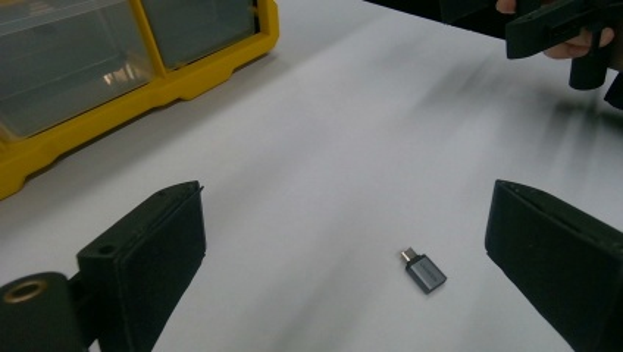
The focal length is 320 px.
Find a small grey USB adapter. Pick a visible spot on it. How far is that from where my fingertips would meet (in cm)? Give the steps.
Where the fingertips would meet: pixel (339, 197), depth ≈ 11.4 cm
Small grey USB adapter: pixel (426, 275), depth ≈ 17.9 cm
Forward = object depth - fingertip depth = 17.9 - 11.4 = 6.5 cm
Right of the fingertips ≈ 5.5 cm
Down from the fingertips ≈ 4.8 cm
Total distance = √(forward² + right² + down²) = √(6.5² + 5.5² + 4.8²) = 9.8 cm
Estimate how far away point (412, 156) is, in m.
0.251
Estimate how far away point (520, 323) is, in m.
0.166
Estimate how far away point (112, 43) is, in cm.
23.4
